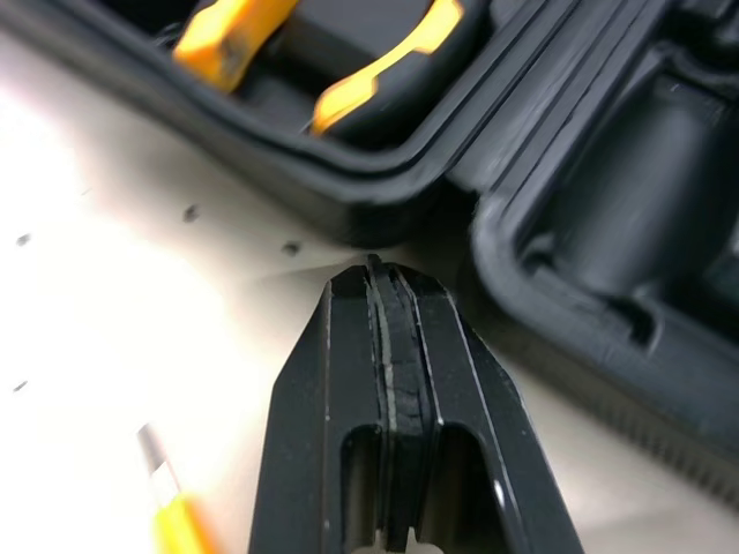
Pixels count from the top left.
In this image, the depth of point column 658, row 359 is roughly 67 mm.
In the real scene, point column 589, row 144 and point column 405, row 367 are separated by 65 mm, point to point.
From the viewpoint of this photo, point column 601, row 44 is 93 mm away.
The camera sees point column 430, row 328 at a depth of 68 mm.
Point column 625, row 433 lies at roughly 80 mm from the camera.
Point column 589, row 144 is at a depth of 94 mm.
Between point column 92, row 164 and point column 405, row 367, the one that lies farther from the camera is point column 92, row 164.
